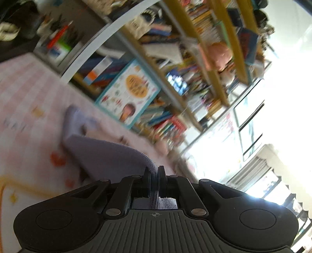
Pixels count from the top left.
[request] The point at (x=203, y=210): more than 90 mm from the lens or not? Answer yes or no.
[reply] No.
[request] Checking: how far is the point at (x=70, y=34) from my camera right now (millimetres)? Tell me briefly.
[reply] It's about 505 mm away.
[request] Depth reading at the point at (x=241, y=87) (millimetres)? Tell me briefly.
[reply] It's 1086 mm away.
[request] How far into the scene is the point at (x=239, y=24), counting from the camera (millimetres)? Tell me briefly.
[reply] It's about 578 mm away.
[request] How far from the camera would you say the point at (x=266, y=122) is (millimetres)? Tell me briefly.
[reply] Roughly 2318 mm.
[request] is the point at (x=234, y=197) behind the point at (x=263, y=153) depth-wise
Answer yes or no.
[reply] No.
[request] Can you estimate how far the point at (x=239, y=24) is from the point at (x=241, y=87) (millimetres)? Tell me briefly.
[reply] Roughly 617 mm.
